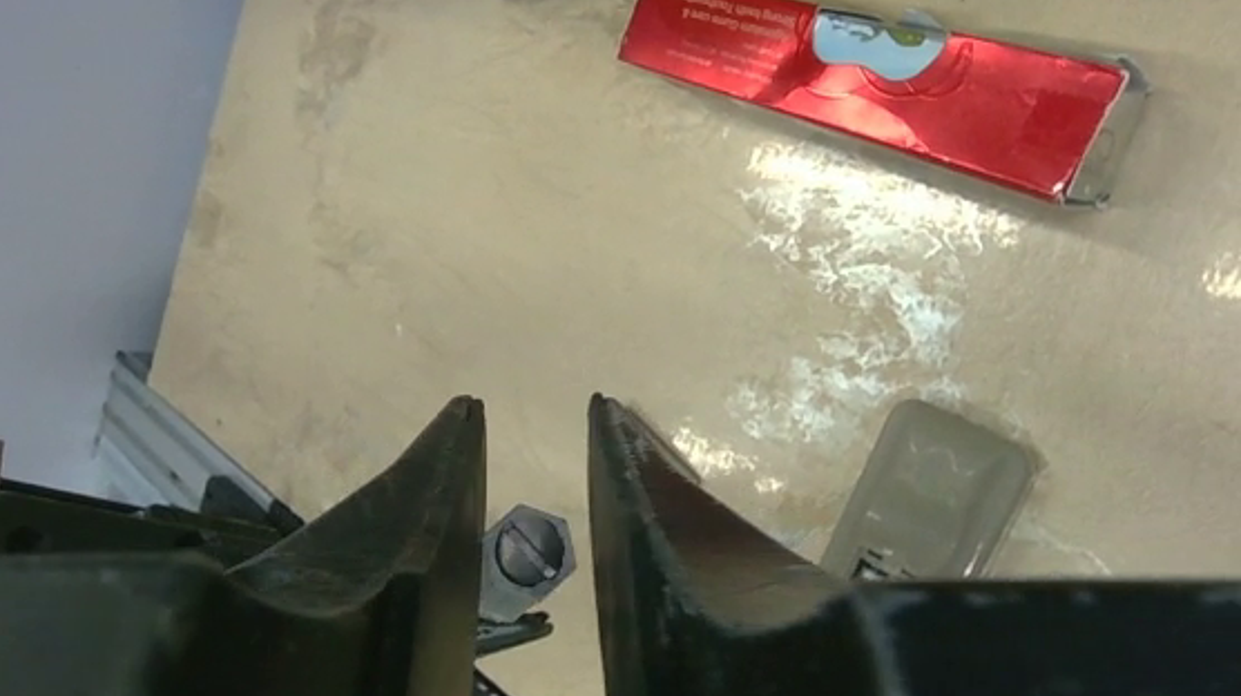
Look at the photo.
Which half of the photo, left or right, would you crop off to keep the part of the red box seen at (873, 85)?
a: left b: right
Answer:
a
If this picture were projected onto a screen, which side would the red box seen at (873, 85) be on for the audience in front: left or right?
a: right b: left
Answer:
a
